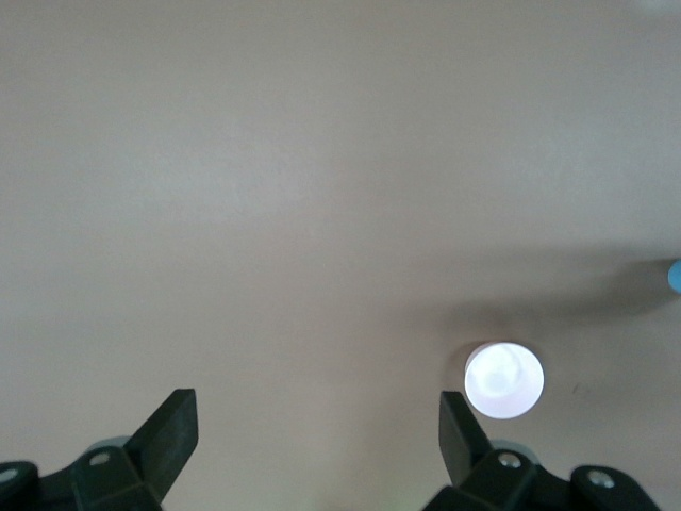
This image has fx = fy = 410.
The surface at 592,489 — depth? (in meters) 0.092 meters
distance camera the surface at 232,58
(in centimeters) 62.2 centimeters
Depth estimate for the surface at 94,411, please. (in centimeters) 70.0 centimeters
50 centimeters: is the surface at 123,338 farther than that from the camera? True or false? true
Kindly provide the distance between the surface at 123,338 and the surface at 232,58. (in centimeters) 48.2 centimeters
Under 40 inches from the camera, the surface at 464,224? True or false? true
